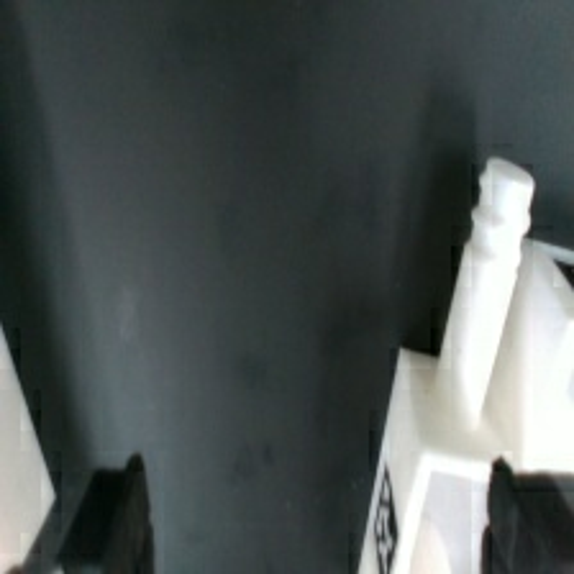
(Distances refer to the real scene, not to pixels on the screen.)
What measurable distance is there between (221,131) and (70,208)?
0.053m

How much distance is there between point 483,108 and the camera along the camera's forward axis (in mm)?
122

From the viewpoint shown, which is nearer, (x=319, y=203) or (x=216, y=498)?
(x=319, y=203)

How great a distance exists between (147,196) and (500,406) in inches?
4.73

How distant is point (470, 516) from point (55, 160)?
6.62 inches

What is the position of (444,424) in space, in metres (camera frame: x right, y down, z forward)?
(0.047, 0.025, 0.125)

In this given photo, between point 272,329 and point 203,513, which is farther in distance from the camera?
point 203,513

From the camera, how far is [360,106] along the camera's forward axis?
0.402 ft

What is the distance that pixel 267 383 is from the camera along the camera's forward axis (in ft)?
0.492

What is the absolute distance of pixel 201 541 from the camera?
172mm

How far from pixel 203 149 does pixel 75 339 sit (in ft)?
0.211

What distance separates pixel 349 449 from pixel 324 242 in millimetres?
51

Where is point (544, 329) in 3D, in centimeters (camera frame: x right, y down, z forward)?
(7.2, 0.8, 11.6)

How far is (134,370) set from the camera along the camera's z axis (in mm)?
150

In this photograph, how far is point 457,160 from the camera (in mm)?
126

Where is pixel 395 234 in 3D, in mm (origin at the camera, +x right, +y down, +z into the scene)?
(34, -9, 133)

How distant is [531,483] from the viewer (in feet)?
0.247

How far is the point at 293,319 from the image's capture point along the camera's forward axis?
0.142 metres

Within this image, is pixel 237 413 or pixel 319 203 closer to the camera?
pixel 319 203

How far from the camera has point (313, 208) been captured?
0.131 m

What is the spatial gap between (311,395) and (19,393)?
4.21 inches
